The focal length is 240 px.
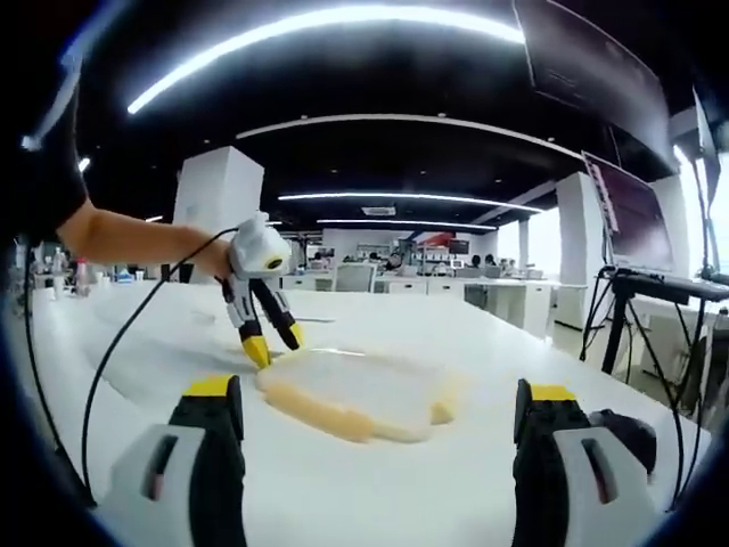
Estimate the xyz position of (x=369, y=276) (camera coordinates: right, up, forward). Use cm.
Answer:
(-6.7, 1.4, 237.9)

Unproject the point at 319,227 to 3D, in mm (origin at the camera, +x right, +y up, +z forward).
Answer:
(-1223, 1085, 5002)

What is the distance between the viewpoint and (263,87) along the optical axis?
1.707 meters

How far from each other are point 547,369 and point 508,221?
19.616 ft

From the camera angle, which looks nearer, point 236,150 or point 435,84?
point 435,84

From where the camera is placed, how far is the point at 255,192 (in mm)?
3399

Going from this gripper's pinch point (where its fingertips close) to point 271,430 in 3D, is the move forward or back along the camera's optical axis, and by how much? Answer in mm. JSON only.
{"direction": "forward", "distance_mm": 28}

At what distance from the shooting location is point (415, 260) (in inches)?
193.72

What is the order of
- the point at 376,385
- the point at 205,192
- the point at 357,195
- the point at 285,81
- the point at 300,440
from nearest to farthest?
the point at 300,440
the point at 376,385
the point at 285,81
the point at 205,192
the point at 357,195

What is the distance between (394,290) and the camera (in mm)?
2484

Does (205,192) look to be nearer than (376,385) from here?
No

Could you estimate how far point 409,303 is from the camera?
0.886 metres

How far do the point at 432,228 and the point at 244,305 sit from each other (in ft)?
16.249

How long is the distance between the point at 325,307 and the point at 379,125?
2804mm

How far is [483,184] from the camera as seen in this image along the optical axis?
163.69 inches

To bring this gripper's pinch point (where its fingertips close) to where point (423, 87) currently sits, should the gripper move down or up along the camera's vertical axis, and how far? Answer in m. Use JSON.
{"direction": "up", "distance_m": 2.023}

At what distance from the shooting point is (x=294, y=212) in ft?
16.415

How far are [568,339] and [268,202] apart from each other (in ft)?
20.349

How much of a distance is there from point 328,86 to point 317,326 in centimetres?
251.1

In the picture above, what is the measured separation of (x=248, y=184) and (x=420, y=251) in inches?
137.65

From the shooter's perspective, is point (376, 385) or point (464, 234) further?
point (464, 234)

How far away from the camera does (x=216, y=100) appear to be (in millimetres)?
1693

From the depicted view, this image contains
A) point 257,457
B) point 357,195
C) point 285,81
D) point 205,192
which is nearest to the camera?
point 257,457

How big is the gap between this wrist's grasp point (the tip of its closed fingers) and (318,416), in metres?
0.108

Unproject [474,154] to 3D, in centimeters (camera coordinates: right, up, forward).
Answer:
(151.0, 190.4, 314.3)

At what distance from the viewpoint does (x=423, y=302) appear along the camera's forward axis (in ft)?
3.028

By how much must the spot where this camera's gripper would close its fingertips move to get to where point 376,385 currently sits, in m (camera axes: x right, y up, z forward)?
(-0.011, -0.066, 0.125)
